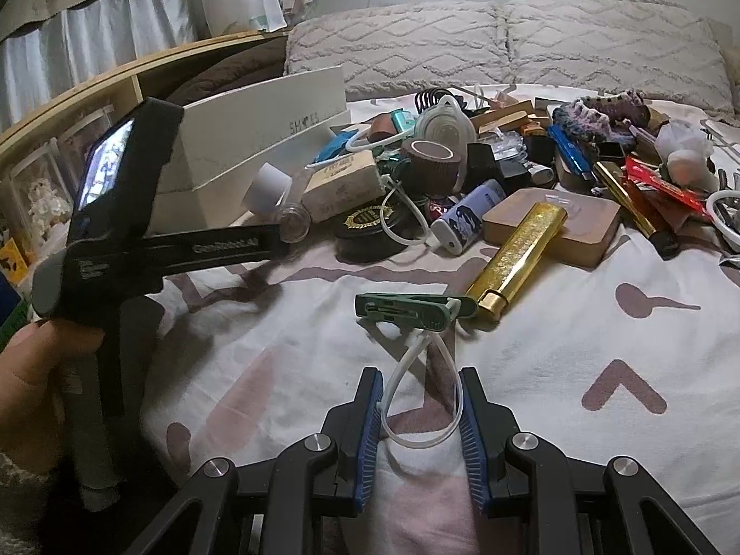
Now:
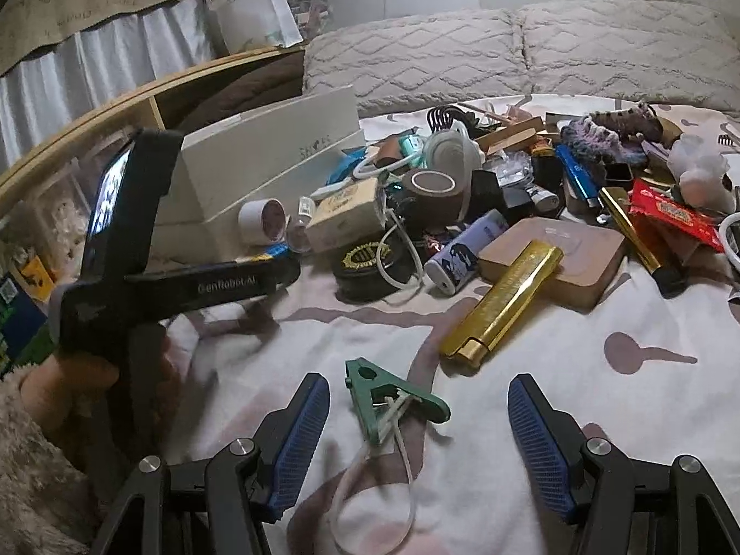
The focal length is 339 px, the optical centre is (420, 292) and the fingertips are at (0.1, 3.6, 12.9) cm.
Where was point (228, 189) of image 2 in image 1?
[219, 159]
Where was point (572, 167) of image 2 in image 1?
[565, 145]
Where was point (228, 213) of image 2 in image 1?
[216, 182]
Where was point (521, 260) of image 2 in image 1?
[528, 220]
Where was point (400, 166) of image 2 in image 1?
[393, 141]
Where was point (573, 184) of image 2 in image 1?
[566, 160]
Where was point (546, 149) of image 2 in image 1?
[538, 129]
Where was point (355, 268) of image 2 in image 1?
[359, 228]
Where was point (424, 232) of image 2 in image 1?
[425, 196]
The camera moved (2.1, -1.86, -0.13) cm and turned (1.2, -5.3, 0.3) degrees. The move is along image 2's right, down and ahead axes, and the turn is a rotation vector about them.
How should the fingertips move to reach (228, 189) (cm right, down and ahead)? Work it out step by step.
Match in image 1: (219, 159)
Lens distortion: too large to triangulate
Depth by eye ≈ 26.7 cm
Right of the camera ≈ -17.8 cm
Down from the camera ≈ -9.5 cm
Offset = (right, down, depth) - fingertips = (-17.8, -9.5, 26.7) - (0.1, 3.6, 12.9) = (-17.9, -13.1, 13.8) cm
Between the fingers? no
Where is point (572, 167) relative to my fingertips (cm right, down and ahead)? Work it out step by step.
Match in image 1: (565, 145)
Lens distortion: too large to triangulate
Depth by eye ≈ 22.7 cm
Right of the camera ≈ 11.6 cm
Down from the camera ≈ -9.5 cm
Offset = (right, down, depth) - fingertips = (11.6, -9.5, 22.7) - (0.1, 3.6, 12.9) = (11.5, -13.1, 9.8) cm
Between the fingers? no
